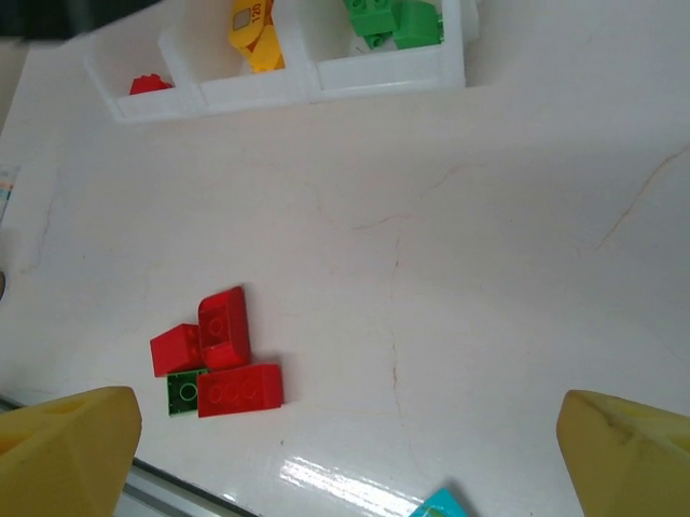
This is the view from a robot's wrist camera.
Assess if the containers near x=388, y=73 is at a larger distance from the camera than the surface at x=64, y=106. No.
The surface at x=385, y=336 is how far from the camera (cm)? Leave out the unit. 28.8
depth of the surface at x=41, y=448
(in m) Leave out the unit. 0.066
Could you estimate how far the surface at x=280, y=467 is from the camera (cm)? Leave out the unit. 30.1
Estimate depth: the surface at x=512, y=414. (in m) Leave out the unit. 0.243
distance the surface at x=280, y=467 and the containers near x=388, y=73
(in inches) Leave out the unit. 11.3
